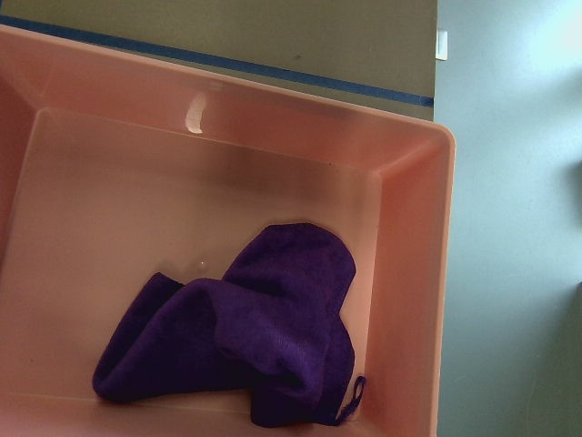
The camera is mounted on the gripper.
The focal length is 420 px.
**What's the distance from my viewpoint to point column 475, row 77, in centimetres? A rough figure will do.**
137cm.

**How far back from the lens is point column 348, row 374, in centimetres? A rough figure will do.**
35cm.

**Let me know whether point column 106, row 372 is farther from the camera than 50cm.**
No.

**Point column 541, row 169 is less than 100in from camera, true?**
Yes.

